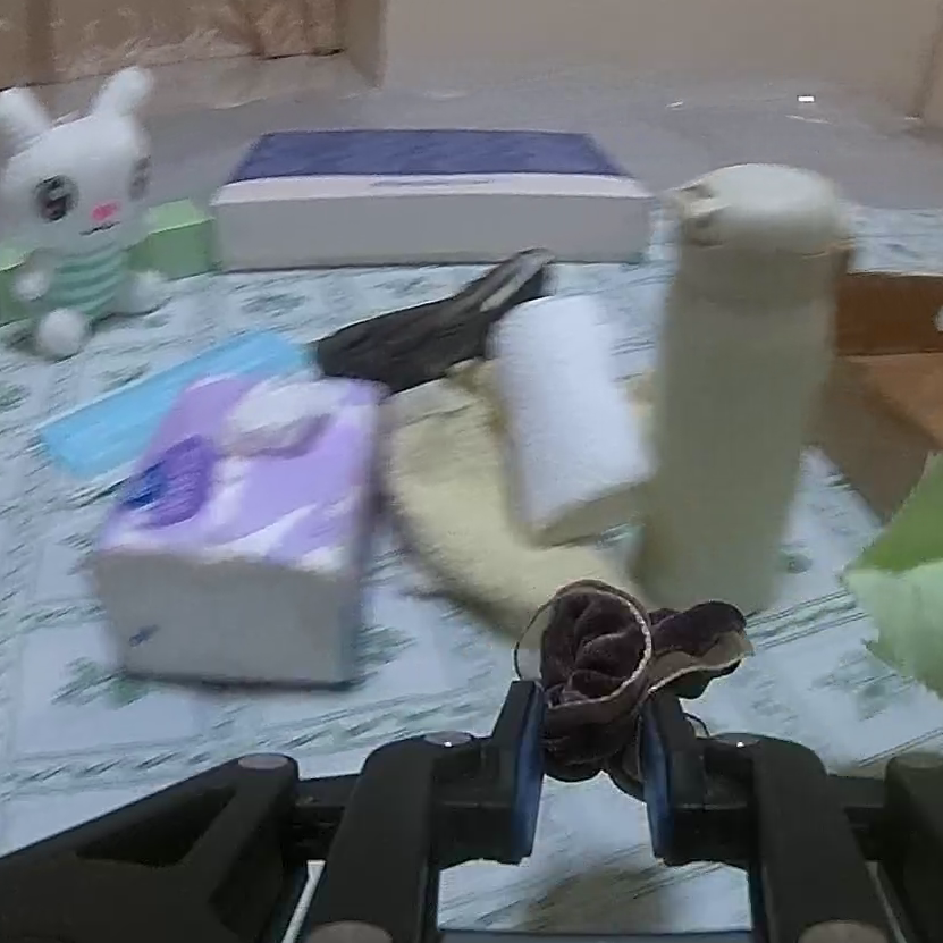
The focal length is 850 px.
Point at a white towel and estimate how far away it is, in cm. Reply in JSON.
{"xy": [578, 466], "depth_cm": 34.5}
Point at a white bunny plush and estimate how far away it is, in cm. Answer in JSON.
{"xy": [74, 179], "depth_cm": 44.1}
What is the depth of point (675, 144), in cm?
107.9
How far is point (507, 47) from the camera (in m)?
1.358
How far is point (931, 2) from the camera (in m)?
1.585
